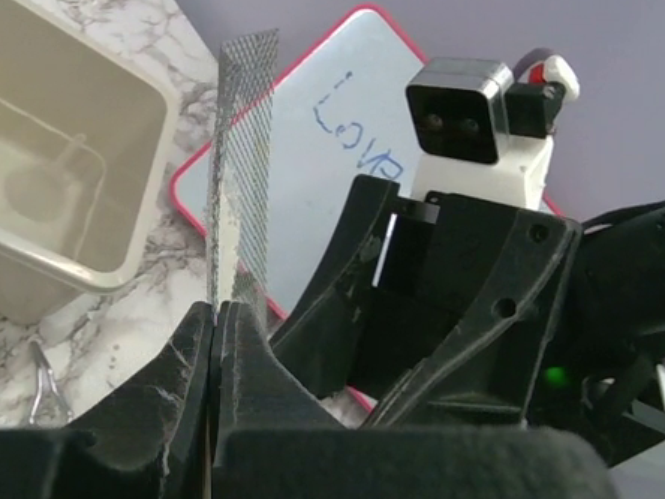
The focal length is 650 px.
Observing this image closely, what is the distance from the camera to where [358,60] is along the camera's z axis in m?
0.690

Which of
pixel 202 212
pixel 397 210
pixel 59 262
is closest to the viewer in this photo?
pixel 397 210

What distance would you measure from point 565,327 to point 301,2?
599 millimetres

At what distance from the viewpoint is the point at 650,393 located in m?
0.380

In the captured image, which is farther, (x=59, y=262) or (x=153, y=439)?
(x=59, y=262)

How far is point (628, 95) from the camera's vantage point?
0.679 meters

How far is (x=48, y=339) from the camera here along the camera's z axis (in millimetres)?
526

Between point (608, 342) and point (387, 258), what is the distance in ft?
0.401

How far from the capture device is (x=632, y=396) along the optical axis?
0.360 m

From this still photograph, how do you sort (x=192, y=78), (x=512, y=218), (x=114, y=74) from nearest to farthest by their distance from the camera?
(x=512, y=218)
(x=114, y=74)
(x=192, y=78)

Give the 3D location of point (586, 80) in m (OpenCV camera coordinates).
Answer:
(0.257, -0.174, 0.693)

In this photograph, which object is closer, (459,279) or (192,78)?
(459,279)

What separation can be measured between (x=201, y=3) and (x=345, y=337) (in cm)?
72.3

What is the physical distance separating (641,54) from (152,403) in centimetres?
69.2

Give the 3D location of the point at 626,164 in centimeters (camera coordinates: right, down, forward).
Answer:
(30.1, -8.9, 70.6)

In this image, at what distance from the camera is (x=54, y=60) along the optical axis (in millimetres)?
518

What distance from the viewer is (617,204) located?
0.726 metres

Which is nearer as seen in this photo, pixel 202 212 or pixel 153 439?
pixel 153 439

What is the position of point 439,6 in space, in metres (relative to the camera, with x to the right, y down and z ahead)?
(0.117, -0.270, 0.732)

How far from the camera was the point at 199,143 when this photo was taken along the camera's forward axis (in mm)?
763

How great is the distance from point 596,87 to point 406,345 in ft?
1.646

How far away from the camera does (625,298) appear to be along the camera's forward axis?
324 millimetres

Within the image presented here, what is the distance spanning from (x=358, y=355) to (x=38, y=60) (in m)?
0.393
